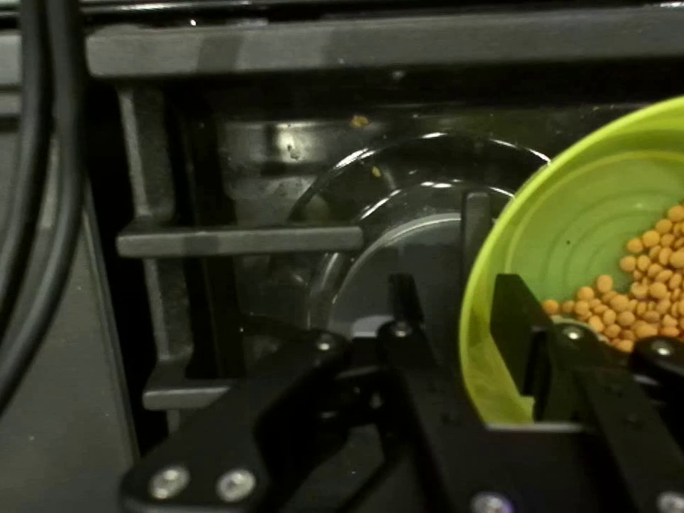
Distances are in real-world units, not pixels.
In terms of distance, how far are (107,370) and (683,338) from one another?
0.203m

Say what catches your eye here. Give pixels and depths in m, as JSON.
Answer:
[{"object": "stove grate", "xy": [234, 241], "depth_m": 0.177}]

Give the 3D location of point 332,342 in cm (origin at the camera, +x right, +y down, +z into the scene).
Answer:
(-0.2, 2.0, 11.9)

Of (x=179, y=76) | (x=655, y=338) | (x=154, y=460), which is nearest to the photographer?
(x=154, y=460)

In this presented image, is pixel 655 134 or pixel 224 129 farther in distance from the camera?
pixel 224 129

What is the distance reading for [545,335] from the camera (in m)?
0.128

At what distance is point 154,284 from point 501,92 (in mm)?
162

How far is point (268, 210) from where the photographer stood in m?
0.246

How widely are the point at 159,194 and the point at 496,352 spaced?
135mm

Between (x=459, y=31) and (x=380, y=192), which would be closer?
(x=459, y=31)

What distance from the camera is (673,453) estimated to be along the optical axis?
7.8cm

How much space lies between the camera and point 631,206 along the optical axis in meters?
0.161

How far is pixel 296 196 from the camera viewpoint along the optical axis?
0.242 meters

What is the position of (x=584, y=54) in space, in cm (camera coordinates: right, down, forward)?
(7.3, -6.1, 15.3)

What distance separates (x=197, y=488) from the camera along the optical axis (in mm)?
80

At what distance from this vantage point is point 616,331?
163mm

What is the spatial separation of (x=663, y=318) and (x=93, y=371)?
20.3 centimetres

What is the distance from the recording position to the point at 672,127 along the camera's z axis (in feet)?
0.449
